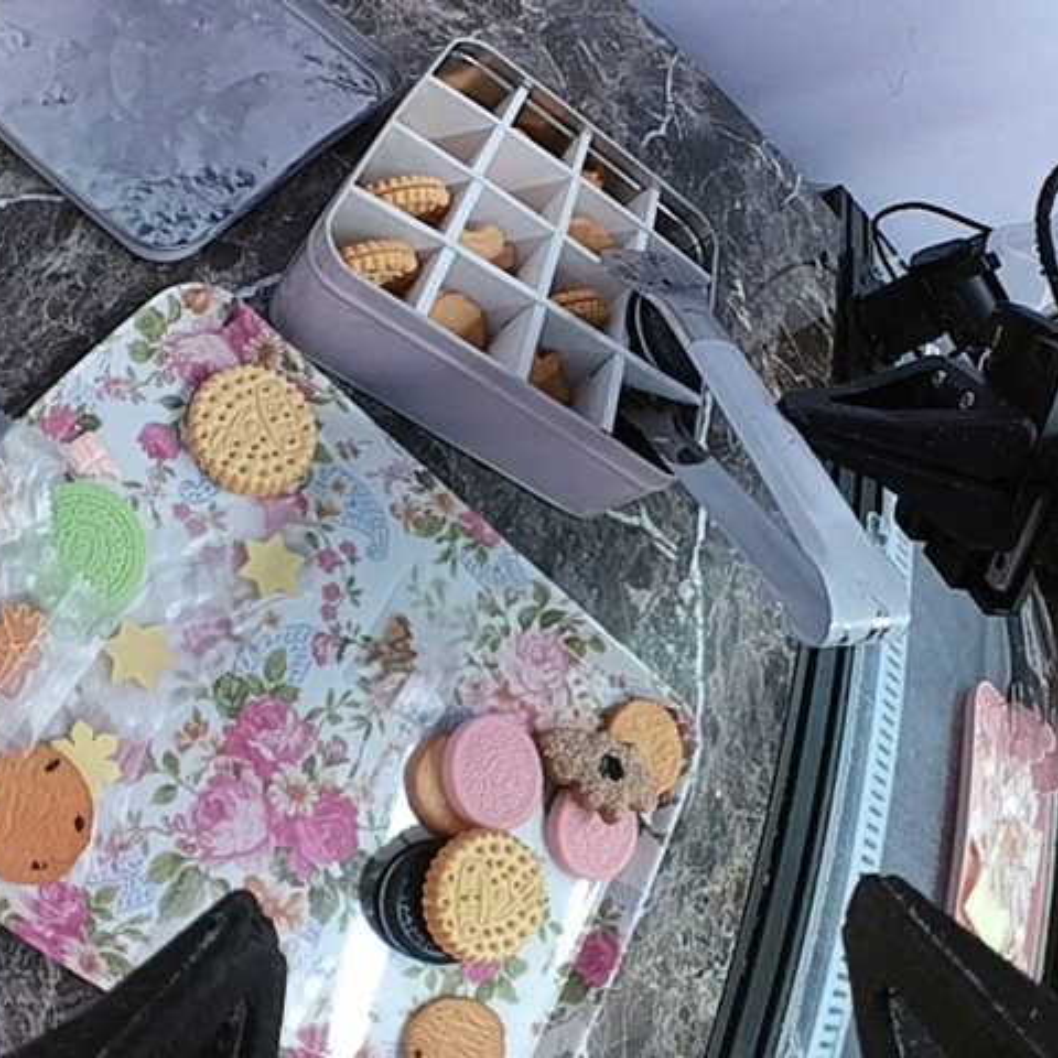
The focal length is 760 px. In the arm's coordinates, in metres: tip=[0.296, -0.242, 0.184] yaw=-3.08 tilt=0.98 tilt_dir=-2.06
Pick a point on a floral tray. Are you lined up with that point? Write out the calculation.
Floral tray: pixel (267, 783)
Where the gripper would land if lowered vertically: (247, 853)
Gap right in the image ≈ 0.005 m
Gap up in the image ≈ 0.024 m
Image right, in the arm's axes = (cos(yaw), sin(yaw)) = (cos(-3.08), sin(-3.08)) = (-0.998, -0.062)
Image up, in the arm's axes = (-sin(yaw), cos(yaw)) = (0.062, -0.998)
Move = gap right × image right + gap up × image up = 0.005 × (-0.998, -0.062) + 0.024 × (0.062, -0.998) = (-0.004, -0.024) m
Goal = tip + move = (0.296, -0.242) + (-0.004, -0.024) = (0.292, -0.266) m
Distance to move = √((-0.004)² + (-0.024)²) = 0.024 m
Lined up (within 0.02 m)? 0.024 ≥ 0.02, so no
